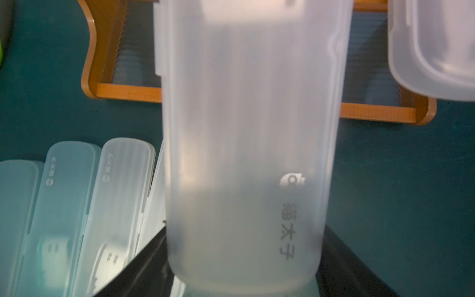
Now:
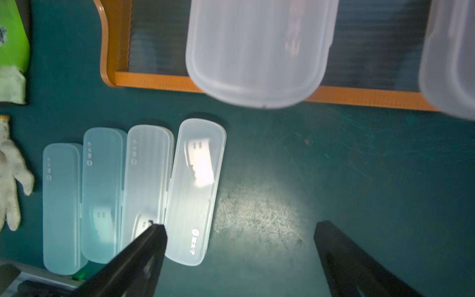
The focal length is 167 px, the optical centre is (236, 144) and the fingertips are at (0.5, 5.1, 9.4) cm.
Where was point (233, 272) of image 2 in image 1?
out of view
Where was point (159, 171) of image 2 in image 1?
[135, 189]
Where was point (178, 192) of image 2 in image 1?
[156, 213]
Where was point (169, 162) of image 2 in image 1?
[148, 179]
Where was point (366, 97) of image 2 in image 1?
[342, 109]
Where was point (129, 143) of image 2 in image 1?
[102, 157]
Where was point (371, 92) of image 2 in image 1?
[346, 105]
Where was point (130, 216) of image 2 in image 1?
[93, 248]
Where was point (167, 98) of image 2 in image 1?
[151, 112]
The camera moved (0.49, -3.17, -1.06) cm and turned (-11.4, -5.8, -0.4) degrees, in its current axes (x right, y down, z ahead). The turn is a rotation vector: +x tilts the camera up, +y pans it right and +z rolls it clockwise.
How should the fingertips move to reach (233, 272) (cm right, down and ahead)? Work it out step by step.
Same point in image 1: out of view, so can't triangulate
Depth ≈ 27.1 cm
Right of the camera ≈ -0.4 cm
Down from the camera ≈ 19.4 cm
Offset = (right, down, depth) - fingertips = (-0.4, 19.4, 27.1) - (0.5, 5.1, 9.4) = (-0.9, 14.3, 17.7) cm
Between the fingers? no
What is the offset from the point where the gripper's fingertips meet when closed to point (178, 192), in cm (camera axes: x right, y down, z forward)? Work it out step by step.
Same point in image 1: (156, 213)
Lens distortion: small
Without the rotation = (156, 213) rotated by (11.4, 5.8, 0.4) degrees = (179, 174)
Shift in y = 174 - 192 = -18 px
Pixels from centre = 174 - 144 = 30 px
Depth = (focal length · move down - pixels from centre · move ahead) / shift = (167 · (-3.17) - 30 · (-1.06)) / (-18) = (-529.39 - (-31.8)) / (-18) = -497.59 / (-18) = 27.6 cm
Right of the camera ≈ -9.5 cm
Down from the camera ≈ 7.4 cm
Offset = (right, down, depth) - fingertips = (-9.5, 7.4, 27.6) - (0.5, 5.1, 9.4) = (-10.0, 2.3, 18.2) cm
Between the fingers? no
